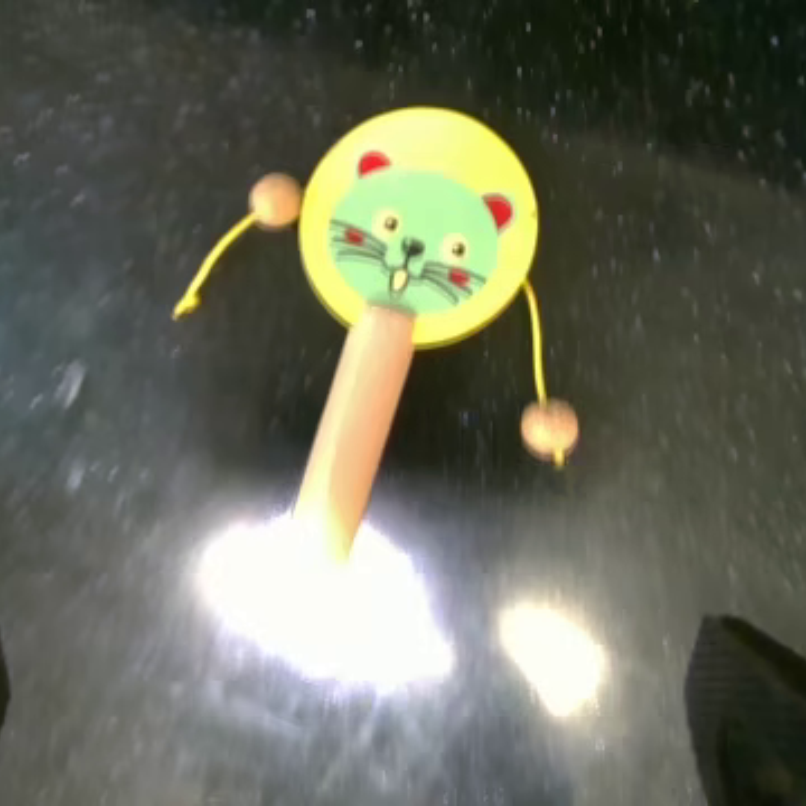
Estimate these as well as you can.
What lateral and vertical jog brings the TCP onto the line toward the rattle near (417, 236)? right 2.4 cm, up 3.3 cm
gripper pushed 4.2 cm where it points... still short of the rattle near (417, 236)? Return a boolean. true
